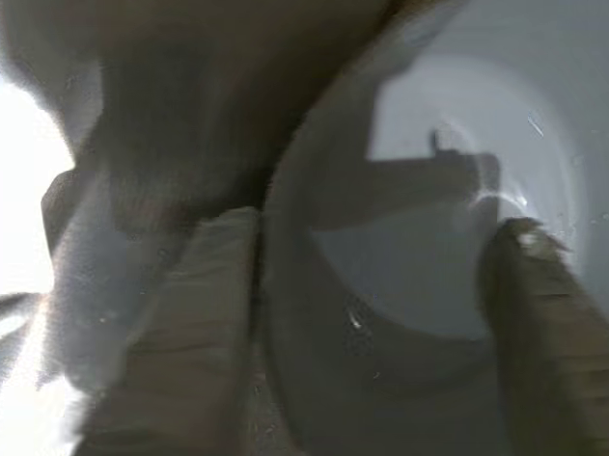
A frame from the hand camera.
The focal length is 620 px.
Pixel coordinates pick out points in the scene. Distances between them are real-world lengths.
**The point at 269,91 from the point at 37,110, distance?**
2 in

**I want to know how far the point at 118,36 is from the point at 178,128.**
1 in

**How far from the point at 99,56 is the point at 206,118?**
1 in

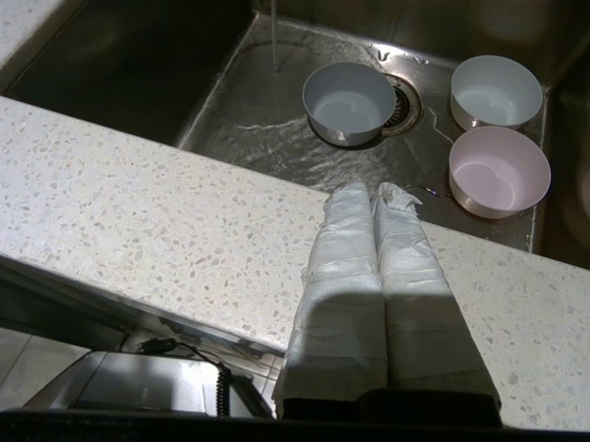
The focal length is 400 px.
**The pink bowl @ 498,169 from the blue bowl @ 349,102, distance?**
9 in

**I want to know how far the point at 439,140 is from the round strainer drain @ 404,109.**
3 in

**How far from the point at 204,21 is the white bowl @ 495,91?**
16 in

